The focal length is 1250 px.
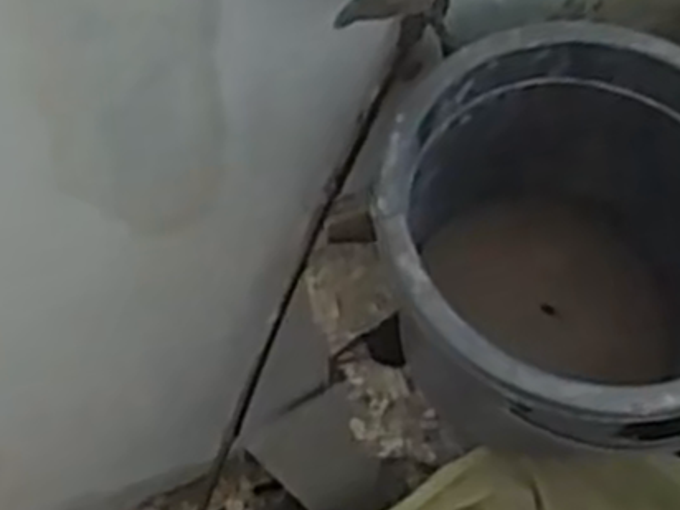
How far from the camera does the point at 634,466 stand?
3.360ft

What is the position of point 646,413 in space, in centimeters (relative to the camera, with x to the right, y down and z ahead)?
(19.4, 10.0, 79.5)

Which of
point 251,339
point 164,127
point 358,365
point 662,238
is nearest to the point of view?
point 164,127

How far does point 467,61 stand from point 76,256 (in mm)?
354

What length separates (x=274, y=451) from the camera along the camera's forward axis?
1.589 metres

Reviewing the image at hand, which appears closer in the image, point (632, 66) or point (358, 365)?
point (632, 66)

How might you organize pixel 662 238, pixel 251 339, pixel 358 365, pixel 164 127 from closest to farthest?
pixel 164 127 < pixel 662 238 < pixel 358 365 < pixel 251 339

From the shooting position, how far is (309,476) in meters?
1.605

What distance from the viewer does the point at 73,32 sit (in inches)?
29.78

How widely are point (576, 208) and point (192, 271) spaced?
0.347 m

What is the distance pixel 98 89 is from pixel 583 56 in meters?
0.366

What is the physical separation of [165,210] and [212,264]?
140mm

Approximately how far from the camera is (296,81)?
90.6 cm

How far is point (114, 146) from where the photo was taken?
2.892ft

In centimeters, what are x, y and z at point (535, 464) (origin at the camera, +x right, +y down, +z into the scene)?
(16.1, 17.2, 103.2)

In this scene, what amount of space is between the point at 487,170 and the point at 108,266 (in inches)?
13.19

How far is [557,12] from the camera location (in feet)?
3.279

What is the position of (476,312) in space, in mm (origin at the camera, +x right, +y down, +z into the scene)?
(122, 52, 1119)

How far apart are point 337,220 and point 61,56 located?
1.337 ft

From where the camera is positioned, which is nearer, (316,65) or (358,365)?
(316,65)

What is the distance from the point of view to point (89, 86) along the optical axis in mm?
809

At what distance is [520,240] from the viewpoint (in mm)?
1084

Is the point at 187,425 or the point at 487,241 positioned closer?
the point at 487,241
